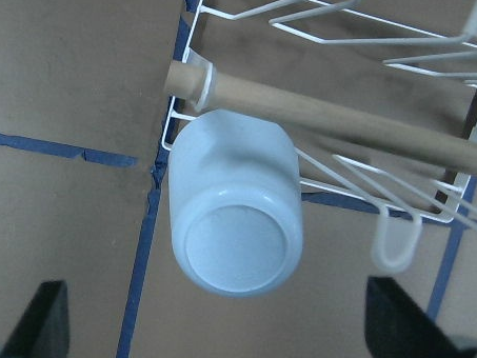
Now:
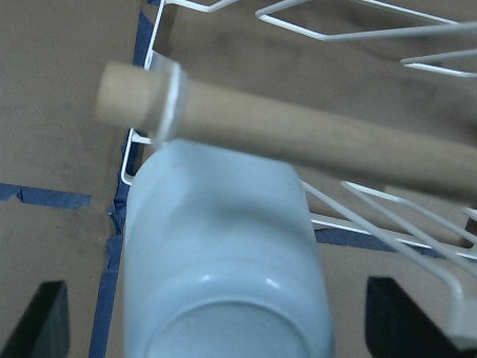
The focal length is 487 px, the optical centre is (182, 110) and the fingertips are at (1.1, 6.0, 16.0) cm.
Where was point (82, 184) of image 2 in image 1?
[131, 149]
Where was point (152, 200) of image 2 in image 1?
[189, 151]
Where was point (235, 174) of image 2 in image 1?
[245, 135]
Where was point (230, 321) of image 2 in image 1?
[238, 218]
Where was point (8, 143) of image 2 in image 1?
[77, 115]
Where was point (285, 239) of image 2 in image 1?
[276, 175]
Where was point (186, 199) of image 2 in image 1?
[212, 149]
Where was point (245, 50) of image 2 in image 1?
[261, 49]
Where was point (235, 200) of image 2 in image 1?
[244, 150]
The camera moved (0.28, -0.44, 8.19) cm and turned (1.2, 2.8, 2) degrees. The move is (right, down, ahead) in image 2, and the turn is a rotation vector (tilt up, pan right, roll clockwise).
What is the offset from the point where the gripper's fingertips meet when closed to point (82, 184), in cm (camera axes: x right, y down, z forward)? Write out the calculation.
In image 1: (131, 149)
Lens distortion: small
With the camera's turn undone = (131, 149) rotated by (-1.2, -2.8, -2) degrees = (108, 162)
Disparity in x = 108 − 82 = 26 px
Pixels from centre = 108 − 182 = -74 px
Depth = (focal length × move right − pixels from centre × move ahead) ÷ disparity = (487 × 0.28 − (-74) × 8.19) ÷ 26 = (136.36 − (-606.06)) ÷ 26 = 742.42 ÷ 26 = 28.6 cm
Right of the camera = (x − centre x) × depth ÷ focal length = (82 − 182) × 28.6 ÷ 487 = -5.9 cm
Down from the camera = (y − centre y) × depth ÷ focal length = (184 − 110) × 28.6 ÷ 487 = 4.3 cm
Offset = (right, down, depth) − fingertips = (-5.9, 4.3, 28.6) − (1.1, 6.0, 16.0) = (-7.0, -1.7, 12.6) cm
Is that point where the fingertips would close? no
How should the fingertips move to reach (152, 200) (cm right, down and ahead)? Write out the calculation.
In image 1: (189, 151)
Lens distortion: small
With the camera's turn undone = (189, 151) rotated by (-1.2, -2.8, -2) degrees = (167, 161)
Disparity in y = 161 − 200 = -39 px
Pixels from centre = 161 − 110 = 51 px
Depth = (focal length × move down − pixels from centre × move ahead) ÷ disparity = (487 × (-0.44) − 51 × 8.19) ÷ (-39) = (-214.28 − 417.69) ÷ (-39) = -631.97 ÷ (-39) = 16.2 cm
Right of the camera = (x − centre x) × depth ÷ focal length = (152 − 182) × 16.2 ÷ 487 = -1.0 cm
Down from the camera = (y − centre y) × depth ÷ focal length = (200 − 110) × 16.2 ÷ 487 = 3.0 cm
Offset = (right, down, depth) − fingertips = (-1.0, 3.0, 16.2) − (1.1, 6.0, 16.0) = (-2.1, -3.0, 0.2) cm
Is that point where the fingertips would close? no
